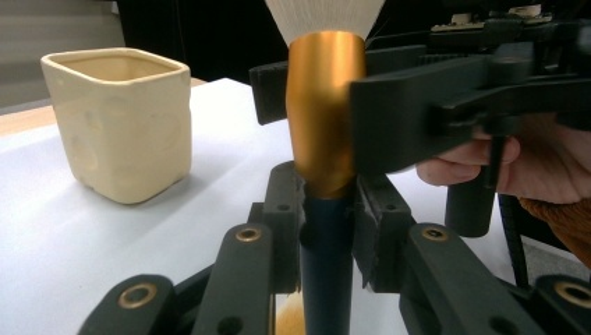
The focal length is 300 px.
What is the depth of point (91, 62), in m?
0.25
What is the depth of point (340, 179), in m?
0.08
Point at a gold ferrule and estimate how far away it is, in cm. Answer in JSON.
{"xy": [324, 113], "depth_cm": 7.5}
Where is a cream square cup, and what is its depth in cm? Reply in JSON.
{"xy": [119, 126], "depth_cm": 21.3}
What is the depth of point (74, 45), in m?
1.32
